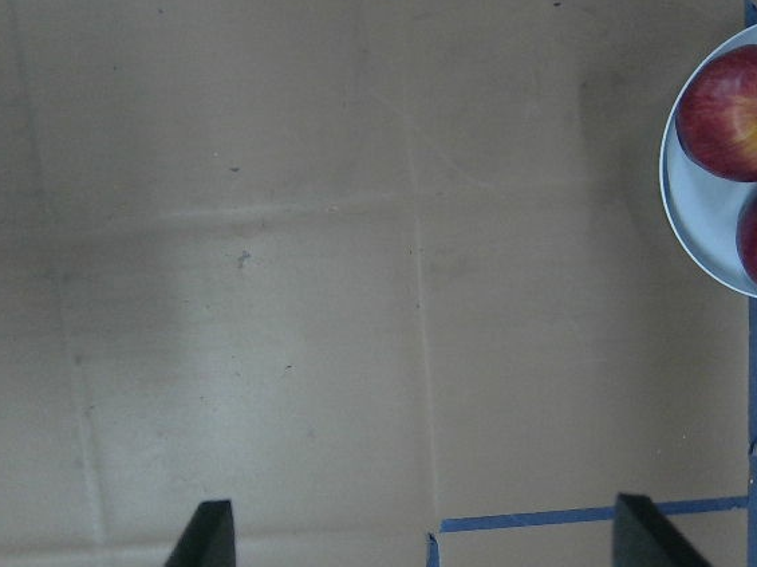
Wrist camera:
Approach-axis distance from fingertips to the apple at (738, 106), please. Still 199 mm.
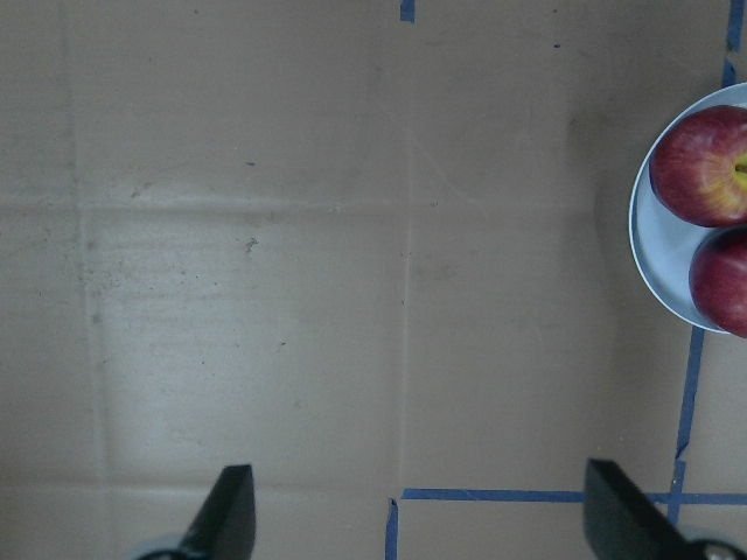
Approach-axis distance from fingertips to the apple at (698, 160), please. Still 188 mm.
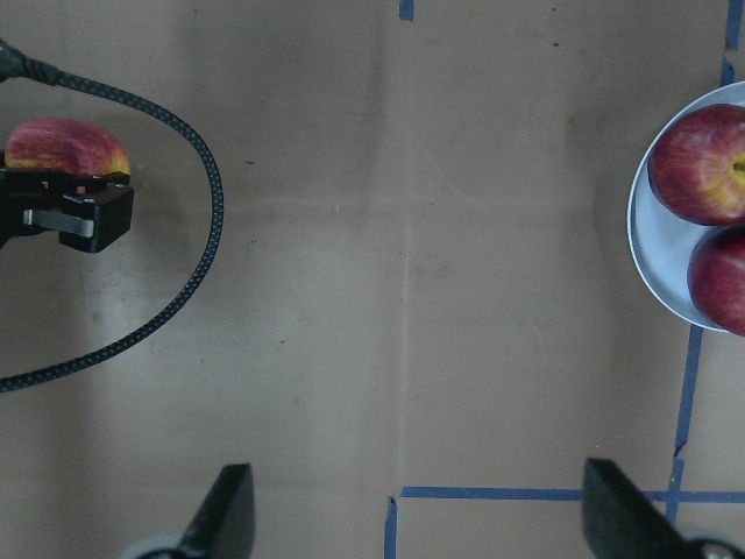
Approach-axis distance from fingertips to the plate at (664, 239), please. Still 254 mm.
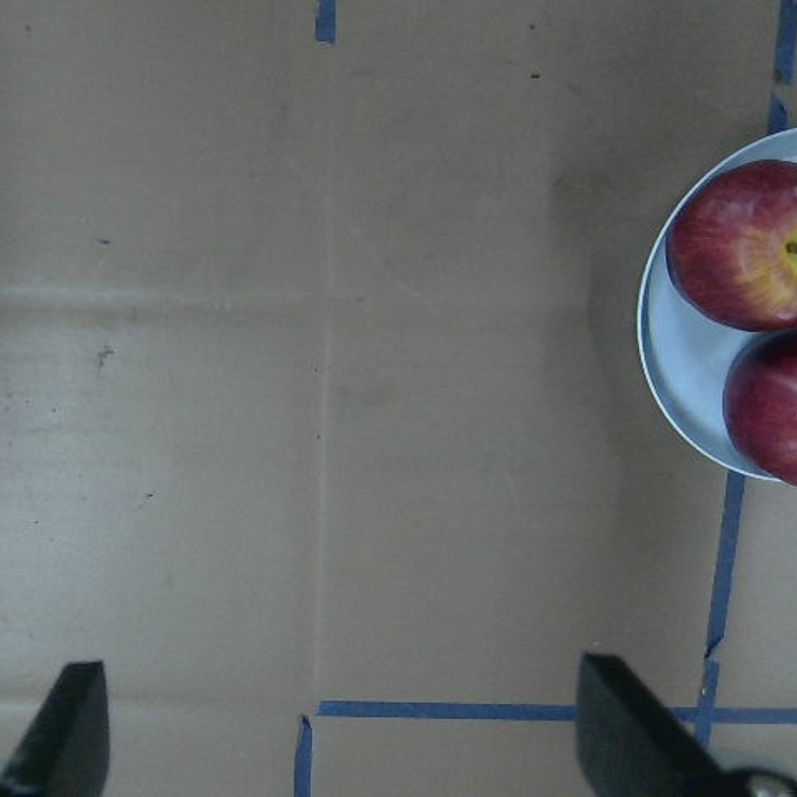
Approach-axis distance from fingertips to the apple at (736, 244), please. Still 192 mm.
